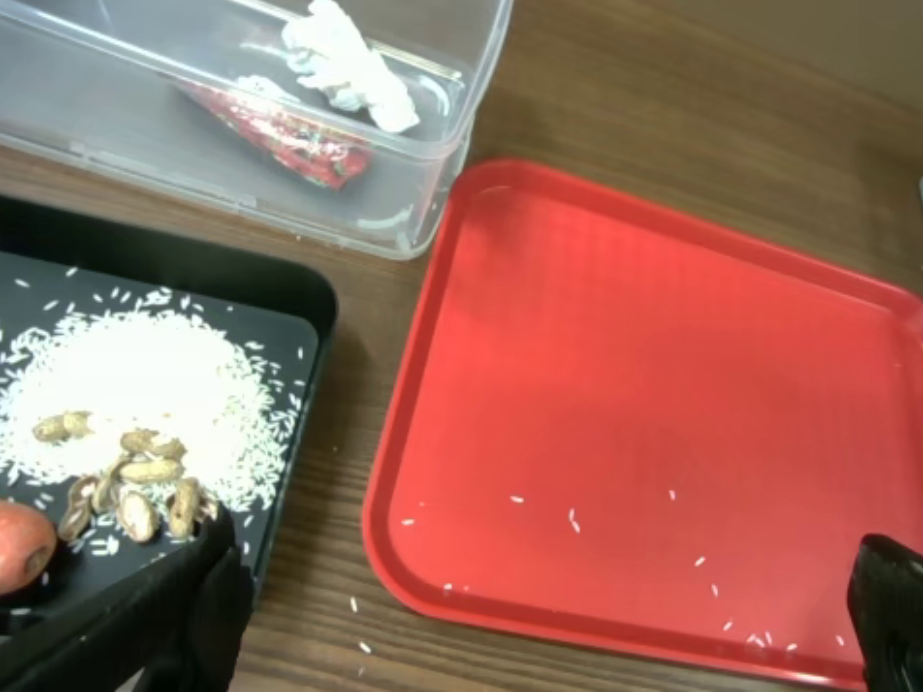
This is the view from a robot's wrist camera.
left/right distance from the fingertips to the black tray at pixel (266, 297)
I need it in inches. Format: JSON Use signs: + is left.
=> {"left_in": 6.1}
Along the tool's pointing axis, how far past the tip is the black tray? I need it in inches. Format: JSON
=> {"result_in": 9.8}
